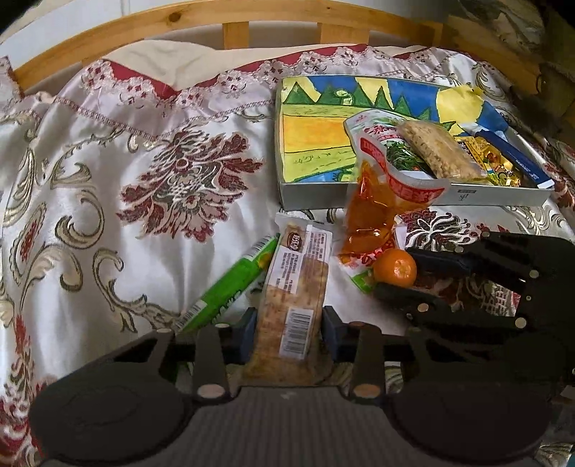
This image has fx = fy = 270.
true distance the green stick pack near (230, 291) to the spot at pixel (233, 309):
0.012m
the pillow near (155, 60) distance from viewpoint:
0.301m
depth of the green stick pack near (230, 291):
0.175m
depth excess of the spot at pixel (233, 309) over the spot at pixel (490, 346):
0.073m
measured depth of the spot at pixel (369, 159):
0.164m
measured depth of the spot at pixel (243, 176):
0.248m
